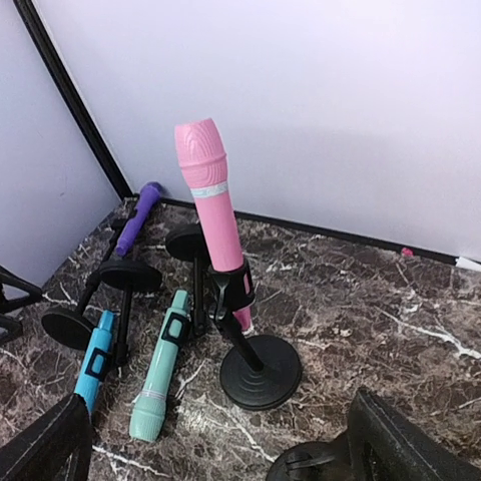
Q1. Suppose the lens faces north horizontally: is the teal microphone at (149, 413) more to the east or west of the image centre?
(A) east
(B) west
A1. B

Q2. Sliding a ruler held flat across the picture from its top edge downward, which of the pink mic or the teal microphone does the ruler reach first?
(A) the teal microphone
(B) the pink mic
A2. B

